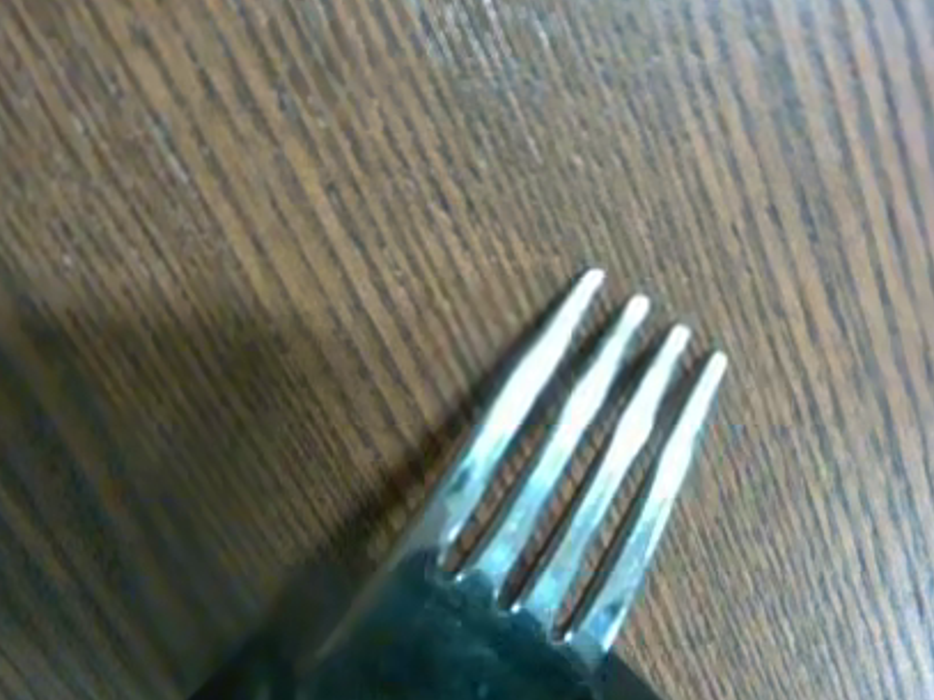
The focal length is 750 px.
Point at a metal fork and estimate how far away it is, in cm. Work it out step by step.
Position in the image: (441, 680)
Edge pixels: (415, 517), (607, 651)
Apparent span = √((607 - 415)² + (651 - 517)²) = 234 px
Actual span ≈ 2.7 cm
Distance from the camera = focal length · actual span / apparent span = 750 · 2.7 / 234 = 8.7 cm
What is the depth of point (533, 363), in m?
0.081
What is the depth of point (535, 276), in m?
0.078
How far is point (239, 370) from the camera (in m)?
0.082
